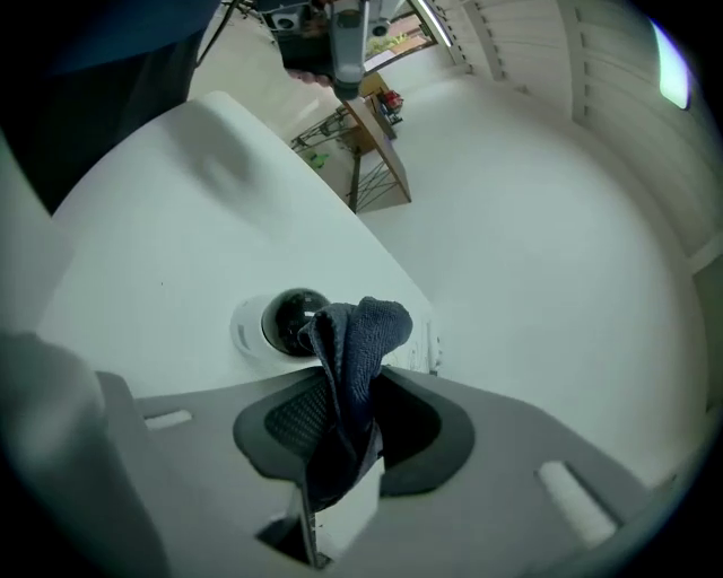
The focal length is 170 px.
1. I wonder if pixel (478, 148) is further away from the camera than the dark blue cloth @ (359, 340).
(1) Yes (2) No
1
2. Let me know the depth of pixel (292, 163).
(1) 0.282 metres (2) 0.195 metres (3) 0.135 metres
1
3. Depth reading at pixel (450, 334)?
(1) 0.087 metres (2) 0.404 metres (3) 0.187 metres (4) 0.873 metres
4
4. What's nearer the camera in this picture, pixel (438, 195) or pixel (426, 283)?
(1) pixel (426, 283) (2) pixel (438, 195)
1
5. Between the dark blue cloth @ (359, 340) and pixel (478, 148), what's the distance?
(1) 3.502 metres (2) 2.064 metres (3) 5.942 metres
2
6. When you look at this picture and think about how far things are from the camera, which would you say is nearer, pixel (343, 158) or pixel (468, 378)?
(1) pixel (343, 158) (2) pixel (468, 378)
2
